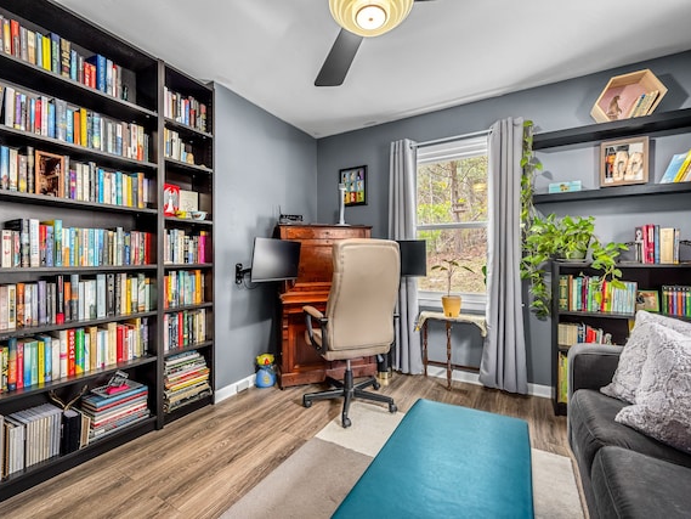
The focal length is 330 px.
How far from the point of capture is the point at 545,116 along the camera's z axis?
9.10 feet

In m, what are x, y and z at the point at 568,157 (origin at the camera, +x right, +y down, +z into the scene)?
(1.83, -0.83, 2.70)

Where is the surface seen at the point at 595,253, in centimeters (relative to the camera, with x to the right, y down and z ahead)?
(175, -4, 232)

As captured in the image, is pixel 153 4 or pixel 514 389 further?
pixel 514 389

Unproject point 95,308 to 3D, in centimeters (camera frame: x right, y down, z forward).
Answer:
(-153, 30, 200)

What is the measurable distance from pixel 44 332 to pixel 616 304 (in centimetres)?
364

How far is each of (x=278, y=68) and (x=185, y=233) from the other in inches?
58.6

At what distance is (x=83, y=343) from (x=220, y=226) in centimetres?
124

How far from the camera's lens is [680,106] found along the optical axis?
235 centimetres

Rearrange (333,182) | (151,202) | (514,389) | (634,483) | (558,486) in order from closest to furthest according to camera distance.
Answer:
(634,483) < (558,486) < (151,202) < (514,389) < (333,182)

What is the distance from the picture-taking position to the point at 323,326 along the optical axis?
2327 mm

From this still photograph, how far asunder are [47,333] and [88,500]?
0.92 meters

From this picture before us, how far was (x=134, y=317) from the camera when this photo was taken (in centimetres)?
218

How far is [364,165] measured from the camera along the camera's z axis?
3.65m

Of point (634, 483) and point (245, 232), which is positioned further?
point (245, 232)

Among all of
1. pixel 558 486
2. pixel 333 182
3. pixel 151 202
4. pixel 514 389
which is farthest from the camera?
pixel 333 182

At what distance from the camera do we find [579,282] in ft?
8.03

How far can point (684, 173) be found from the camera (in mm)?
2223

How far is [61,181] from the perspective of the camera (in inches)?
72.6

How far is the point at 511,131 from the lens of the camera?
2780mm

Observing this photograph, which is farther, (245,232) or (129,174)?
(245,232)

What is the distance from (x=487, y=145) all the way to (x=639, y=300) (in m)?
1.68

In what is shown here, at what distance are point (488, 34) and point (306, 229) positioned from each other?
2003 millimetres
